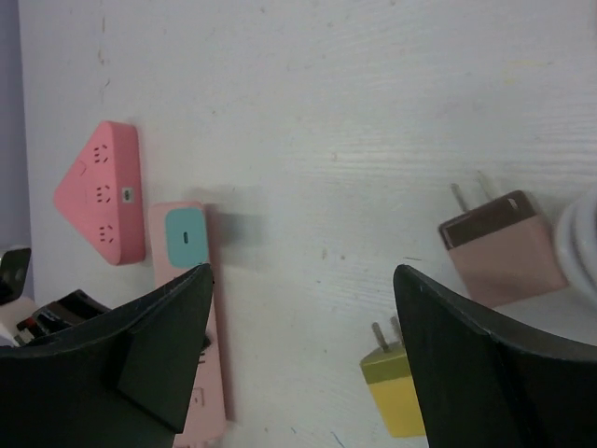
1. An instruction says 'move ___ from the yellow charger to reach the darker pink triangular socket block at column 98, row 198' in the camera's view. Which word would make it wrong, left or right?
right
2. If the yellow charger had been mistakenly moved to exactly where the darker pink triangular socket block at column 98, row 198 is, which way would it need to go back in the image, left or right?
right
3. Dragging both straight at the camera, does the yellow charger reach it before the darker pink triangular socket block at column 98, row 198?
yes
